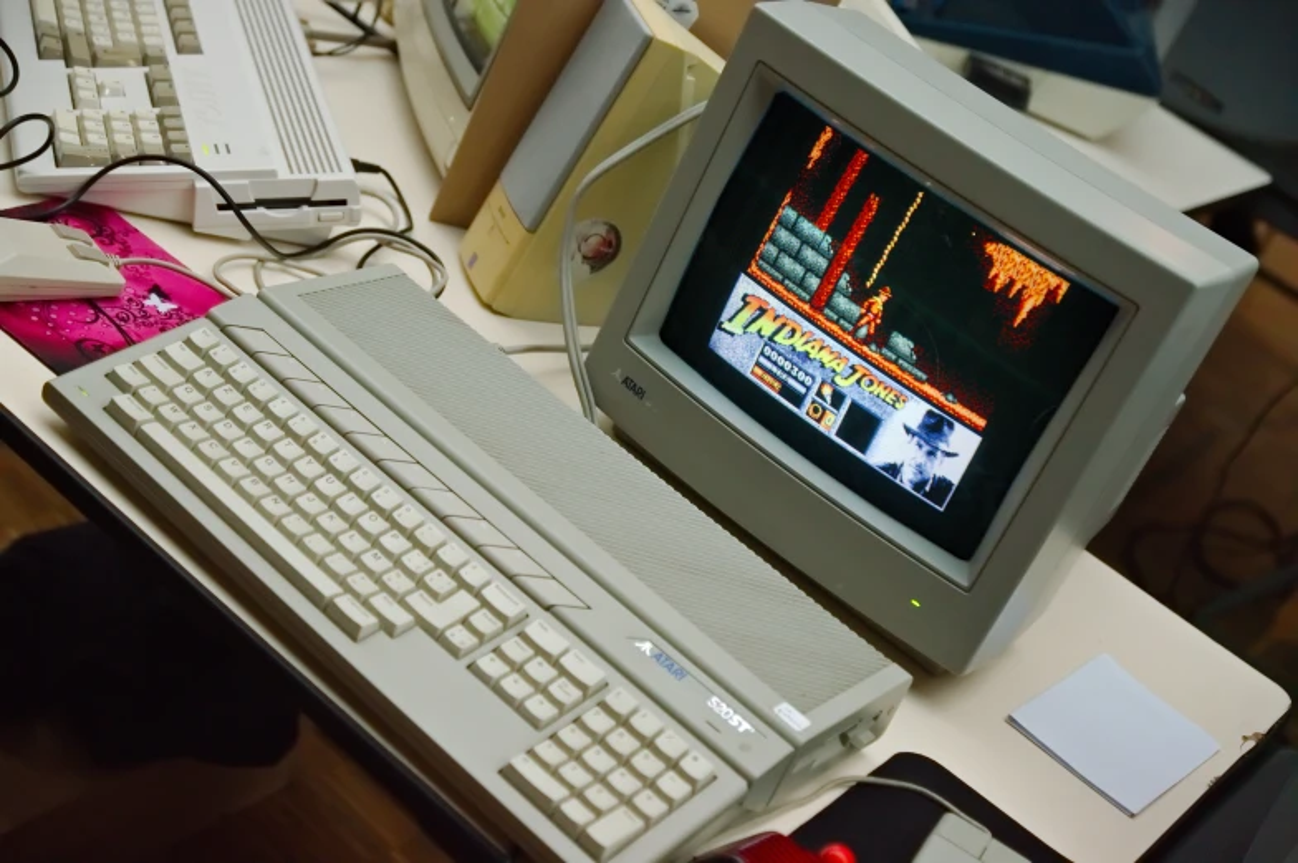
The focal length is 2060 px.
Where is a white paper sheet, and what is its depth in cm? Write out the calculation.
Location: (1115, 734)
Opposite edges: (1033, 699), (1192, 769)
Apparent size = √((1192 - 1033)² + (769 - 699)²) = 174 px
Real size ≈ 10.5 cm
Distance = focal length × real size / apparent size = 2060 × 10.5 / 174 = 124.3 cm
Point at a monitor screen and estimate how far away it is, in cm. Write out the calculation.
Location: (881, 325)
Opposite edges: (725, 189), (1030, 451)
Apparent size = √((1030 - 725)² + (451 - 189)²) = 402 px
Real size ≈ 23.4 cm
Distance = focal length × real size / apparent size = 2060 × 23.4 / 402 = 119.9 cm
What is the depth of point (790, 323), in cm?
123.3
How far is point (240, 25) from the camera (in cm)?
149.7
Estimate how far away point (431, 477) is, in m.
1.156
